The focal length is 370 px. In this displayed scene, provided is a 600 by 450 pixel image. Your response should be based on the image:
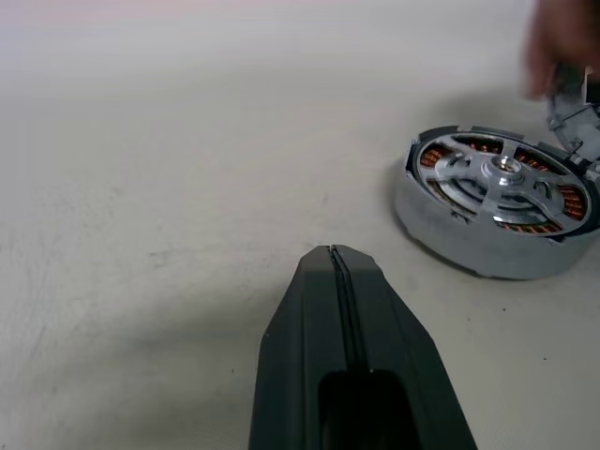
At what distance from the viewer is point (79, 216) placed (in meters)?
0.175

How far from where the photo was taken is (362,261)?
8.4 centimetres

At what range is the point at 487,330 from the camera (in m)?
0.140

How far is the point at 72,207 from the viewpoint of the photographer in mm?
179

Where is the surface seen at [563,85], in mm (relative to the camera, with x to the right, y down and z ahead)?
(135, -72, 186)

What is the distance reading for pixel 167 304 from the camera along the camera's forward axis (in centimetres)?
14.1

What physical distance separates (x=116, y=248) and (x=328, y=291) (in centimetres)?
12.2

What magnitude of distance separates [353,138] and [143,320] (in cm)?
16.8

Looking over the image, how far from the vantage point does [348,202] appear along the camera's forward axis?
0.632ft

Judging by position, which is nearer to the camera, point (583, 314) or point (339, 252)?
point (339, 252)

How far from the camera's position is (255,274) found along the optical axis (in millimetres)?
154

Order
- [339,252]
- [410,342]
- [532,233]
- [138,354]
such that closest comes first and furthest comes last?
[410,342], [339,252], [138,354], [532,233]

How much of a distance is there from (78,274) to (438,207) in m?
0.151

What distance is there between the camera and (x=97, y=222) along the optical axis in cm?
17.2

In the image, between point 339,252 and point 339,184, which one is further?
point 339,184

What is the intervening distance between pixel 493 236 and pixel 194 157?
0.160m

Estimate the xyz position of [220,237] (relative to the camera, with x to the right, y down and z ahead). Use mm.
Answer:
(-35, 5, 168)

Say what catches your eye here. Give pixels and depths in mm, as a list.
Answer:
- motor housing (501, 202): 162 mm
